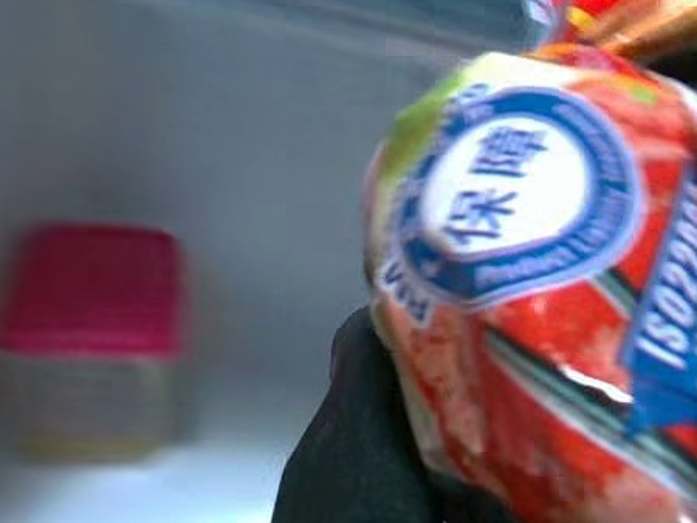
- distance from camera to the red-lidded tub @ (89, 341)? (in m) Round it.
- 0.23 m
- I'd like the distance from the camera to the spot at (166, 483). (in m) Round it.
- 0.26 m
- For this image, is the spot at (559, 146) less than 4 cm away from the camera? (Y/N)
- N
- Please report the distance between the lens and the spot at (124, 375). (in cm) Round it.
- 23 cm
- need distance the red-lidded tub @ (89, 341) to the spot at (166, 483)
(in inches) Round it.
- 3 in
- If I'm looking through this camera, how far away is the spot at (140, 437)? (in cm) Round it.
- 24 cm
